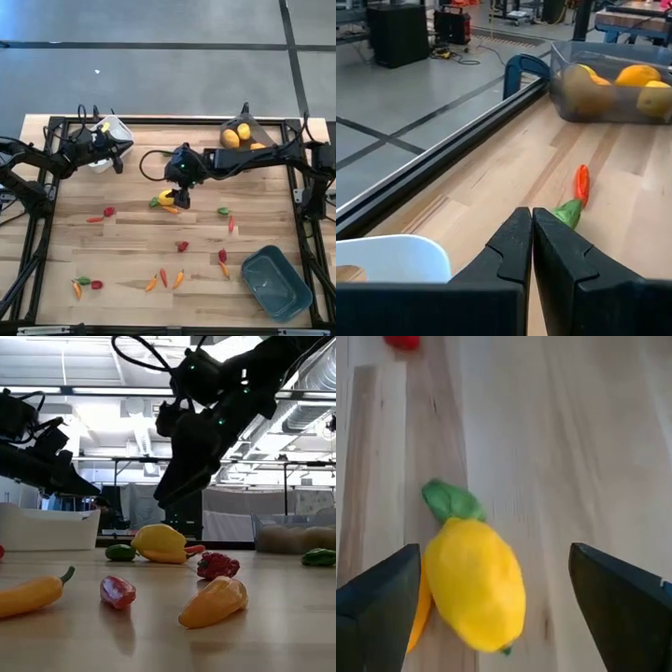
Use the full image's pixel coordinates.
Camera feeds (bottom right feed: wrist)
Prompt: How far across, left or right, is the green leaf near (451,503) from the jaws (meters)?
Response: 0.022 m to the left

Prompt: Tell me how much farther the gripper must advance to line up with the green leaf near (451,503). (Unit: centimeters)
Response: 7.5 cm

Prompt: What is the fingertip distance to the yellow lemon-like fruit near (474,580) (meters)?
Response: 0.037 m

